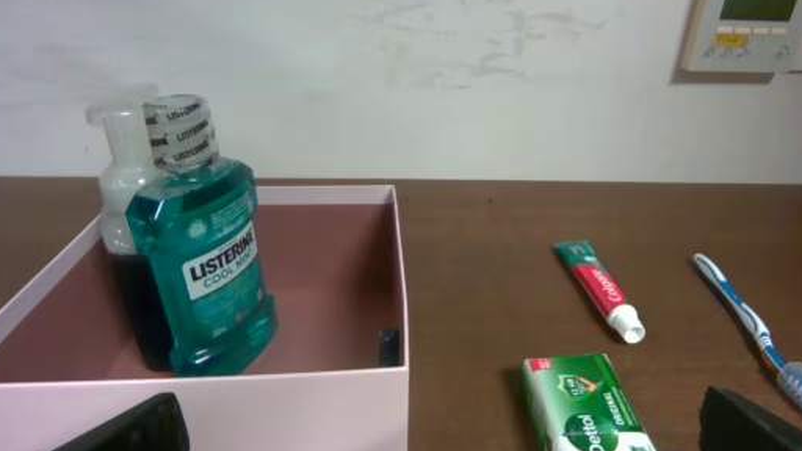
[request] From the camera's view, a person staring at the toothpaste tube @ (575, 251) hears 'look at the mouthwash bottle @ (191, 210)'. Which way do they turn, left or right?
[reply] Left
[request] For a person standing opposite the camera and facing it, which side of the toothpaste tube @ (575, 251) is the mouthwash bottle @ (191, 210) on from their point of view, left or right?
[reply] Right
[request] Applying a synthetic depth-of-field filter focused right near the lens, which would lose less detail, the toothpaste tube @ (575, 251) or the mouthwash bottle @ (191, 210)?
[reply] The mouthwash bottle
